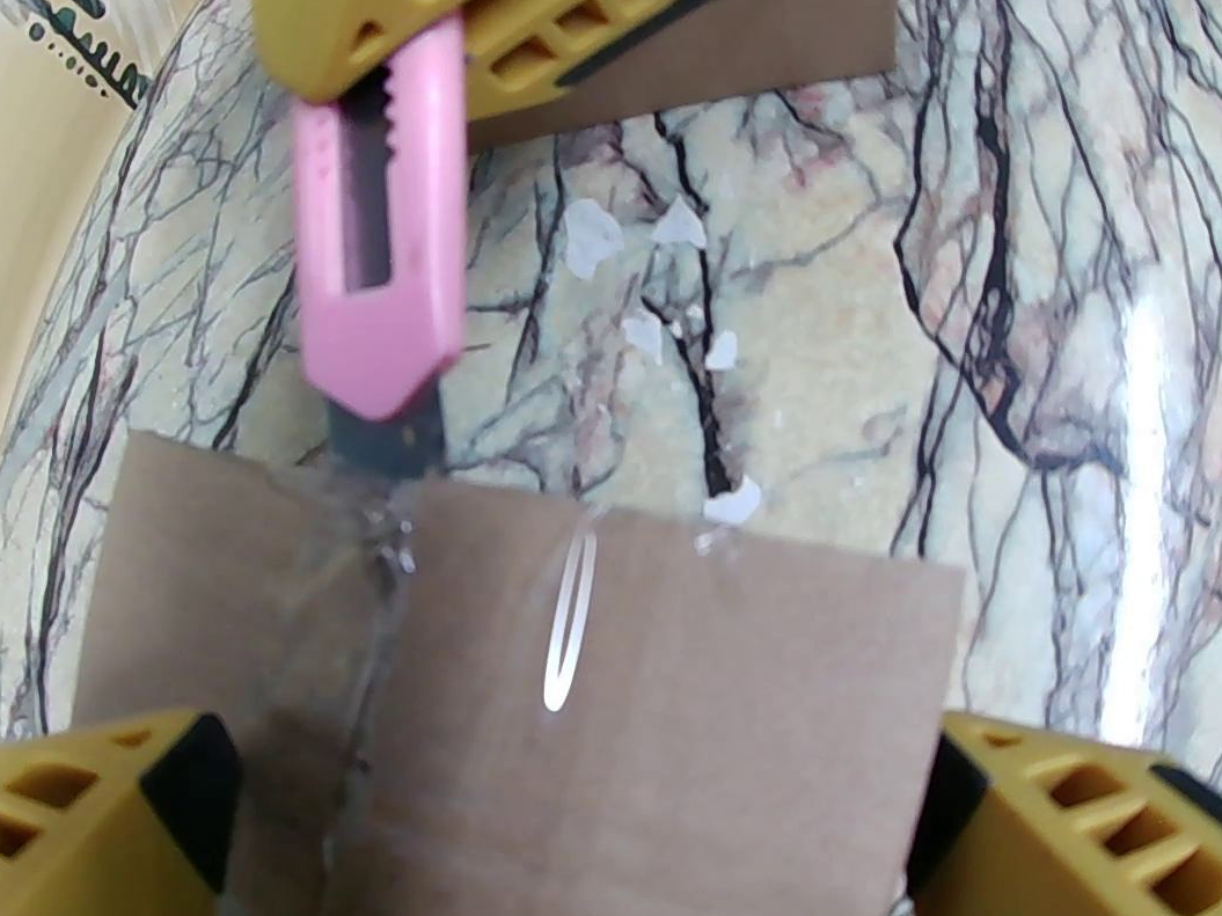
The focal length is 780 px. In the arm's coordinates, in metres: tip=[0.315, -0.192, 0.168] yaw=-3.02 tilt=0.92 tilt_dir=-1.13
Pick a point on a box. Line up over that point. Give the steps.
Box: at (594, 752)
Where the gripper would land: (524, 742)
Gap right in the image ≈ 0.012 m
Gap up in the image ≈ 0.001 m
Image right, in the arm's axes = (cos(yaw), sin(yaw)) = (cos(-3.02), sin(-3.02)) = (-0.993, -0.121)
Image up, in the arm's axes = (-sin(yaw), cos(yaw)) = (0.121, -0.993)
Move = gap right × image right + gap up × image up = 0.012 × (-0.993, -0.121) + 0.001 × (0.121, -0.993) = (-0.012, -0.002) m
Goal = tip + move = (0.315, -0.192) + (-0.012, -0.002) = (0.303, -0.194) m
Length of the move = √((-0.012)² + (-0.002)²) = 0.012 m
Lined up already (within 0.02 m)? 0.012 < 0.02, so yes
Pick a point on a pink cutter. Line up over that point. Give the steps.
Pink cutter: at (379, 344)
Where the gripper would land: (524, 742)
Gap right in the image ≈ -0.013 m
Gap up in the image ≈ 0.051 m
Image right, in the arm's axes = (cos(yaw), sin(yaw)) = (cos(-3.02), sin(-3.02)) = (-0.993, -0.121)
Image up, in the arm's axes = (-sin(yaw), cos(yaw)) = (0.121, -0.993)
Move = gap right × image right + gap up × image up = -0.013 × (-0.993, -0.121) + 0.051 × (0.121, -0.993) = (0.019, -0.049) m
Goal = tip + move = (0.315, -0.192) + (0.019, -0.049) = (0.334, -0.241) m
Length of the move = √(0.019² + (-0.049)²) = 0.053 m
Lined up already (within 0.02 m)? 0.053 ≥ 0.02, so no
